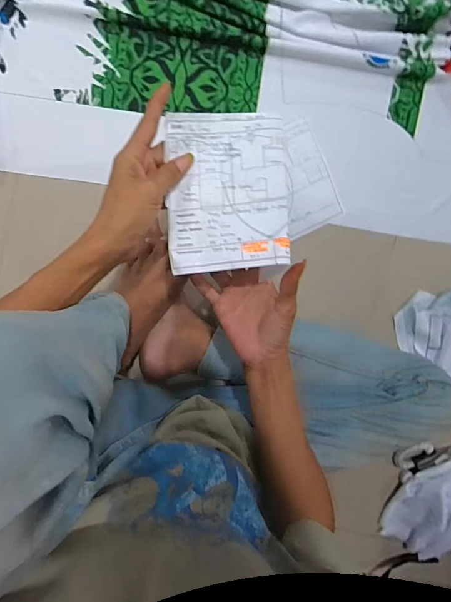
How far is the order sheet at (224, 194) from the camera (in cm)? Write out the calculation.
Edges: (224, 113), (224, 271)
True span ~ 15.5 cm
Apparent span = 271 - 113 = 158 px
Focal length ~ 370 px
Distance from the camera = focal length * true span / apparent span = 370 * 15.5 / 158 = 36.3 cm
